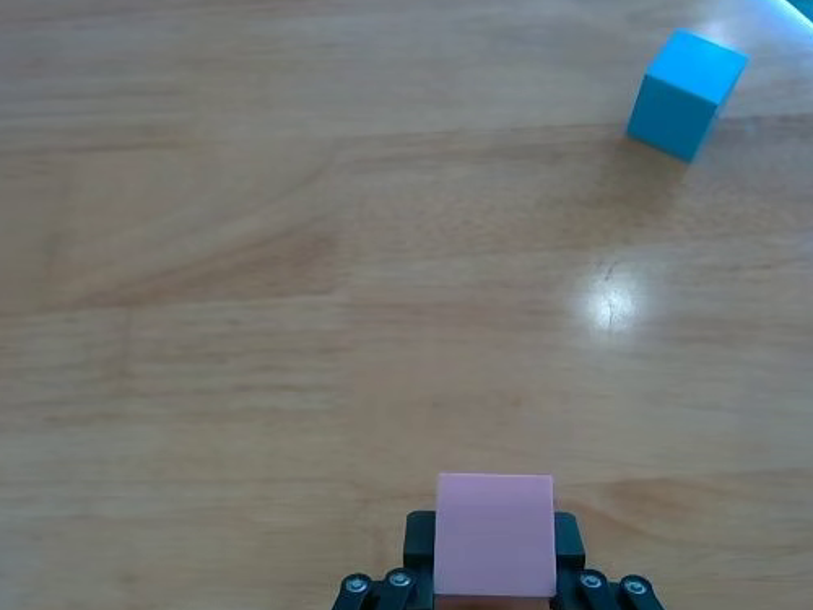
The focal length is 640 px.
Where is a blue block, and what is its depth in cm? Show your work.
Position in the image: (688, 82)
Endpoints: (646, 75), (717, 111)
Size in pixels = sqrt((717 - 646)^2 + (111 - 75)^2) = 80 px
True size: about 2.9 cm
Distance from the camera = focal length * true size / size in pixels = 640 * 2.9 / 80 = 23.2 cm
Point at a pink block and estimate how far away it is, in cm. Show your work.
Position in the image: (496, 532)
Endpoints: (495, 475), (495, 596)
Size in pixels = 596 - 475 = 121 px
True size: about 3.0 cm
Distance from the camera = focal length * true size / size in pixels = 640 * 3.0 / 121 = 15.9 cm
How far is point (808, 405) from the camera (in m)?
0.214
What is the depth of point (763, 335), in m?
0.225
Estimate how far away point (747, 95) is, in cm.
27.3
